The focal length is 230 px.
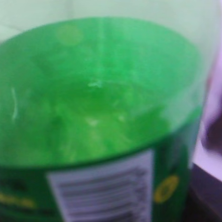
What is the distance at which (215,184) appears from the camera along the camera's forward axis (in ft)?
0.248

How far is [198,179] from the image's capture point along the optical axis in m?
0.078

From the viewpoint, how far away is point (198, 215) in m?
0.062

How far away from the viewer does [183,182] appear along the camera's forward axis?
0.077 m

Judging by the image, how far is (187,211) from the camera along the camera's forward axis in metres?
0.069
